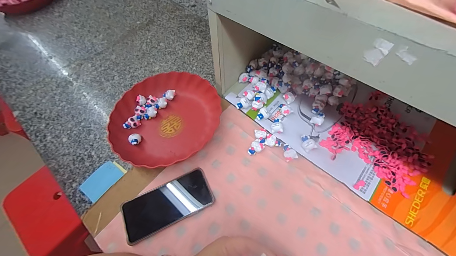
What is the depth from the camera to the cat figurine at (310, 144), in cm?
40.8
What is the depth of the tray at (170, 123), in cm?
45.3
